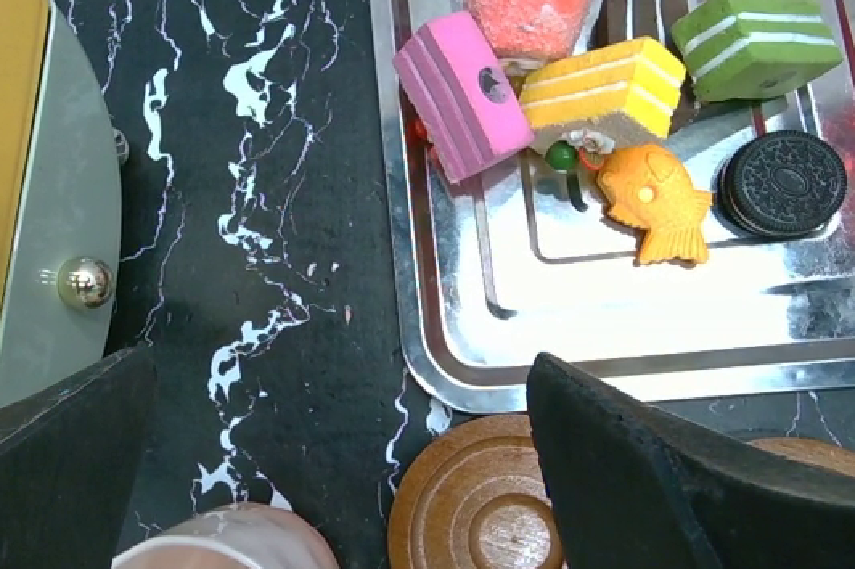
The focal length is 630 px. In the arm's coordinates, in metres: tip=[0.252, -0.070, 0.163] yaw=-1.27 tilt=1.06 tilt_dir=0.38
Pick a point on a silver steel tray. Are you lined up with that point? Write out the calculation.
Silver steel tray: pixel (508, 275)
Spot straight below the gripper: (390, 386)
Offset right in the image ≈ 0.056 m
Offset up in the image ≈ 0.051 m
Image right, in the arm's axes = (cos(yaw), sin(yaw)) = (cos(-1.27), sin(-1.27)) = (0.296, -0.955)
Image up, in the arm's axes = (-sin(yaw), cos(yaw)) = (0.955, 0.296)
Move = offset right × image right + offset up × image up = 0.056 × (0.296, -0.955) + 0.051 × (0.955, 0.296) = (0.065, -0.038) m
Target = tip + move = (0.252, -0.070) + (0.065, -0.038) = (0.317, -0.108) m
Distance to move = √(0.065² + (-0.038)²) = 0.075 m
Lined up (within 0.02 m)? 0.075 ≥ 0.02, so no
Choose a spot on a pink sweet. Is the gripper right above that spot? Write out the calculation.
Pink sweet: pixel (455, 82)
Spot straight below the gripper: (390, 386)
Offset right in the image ≈ 0.032 m
Offset up in the image ≈ 0.124 m
Image right, in the arm's axes = (cos(yaw), sin(yaw)) = (cos(-1.27), sin(-1.27)) = (0.296, -0.955)
Image up, in the arm's axes = (-sin(yaw), cos(yaw)) = (0.955, 0.296)
Move = offset right × image right + offset up × image up = 0.032 × (0.296, -0.955) + 0.124 × (0.955, 0.296) = (0.128, 0.006) m
Target = tip + move = (0.252, -0.070) + (0.128, 0.006) = (0.380, -0.064) m
Distance to move = √(0.128² + 0.006²) = 0.128 m
Lined up (within 0.02 m)? 0.128 ≥ 0.02, so no
